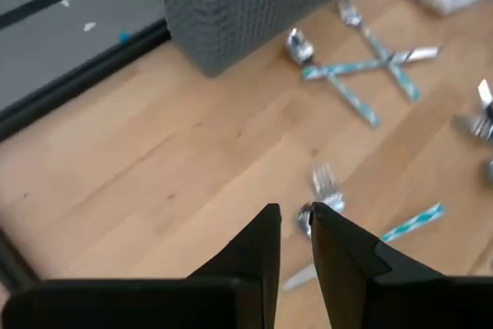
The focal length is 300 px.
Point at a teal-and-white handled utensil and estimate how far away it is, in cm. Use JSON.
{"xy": [313, 72], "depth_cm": 41.4}
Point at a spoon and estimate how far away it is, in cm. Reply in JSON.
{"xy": [298, 46], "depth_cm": 40.8}
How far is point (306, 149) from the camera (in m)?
0.38
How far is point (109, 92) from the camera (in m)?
0.37
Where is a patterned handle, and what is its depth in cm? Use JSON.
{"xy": [363, 109], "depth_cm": 41.3}
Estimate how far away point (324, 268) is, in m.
0.09
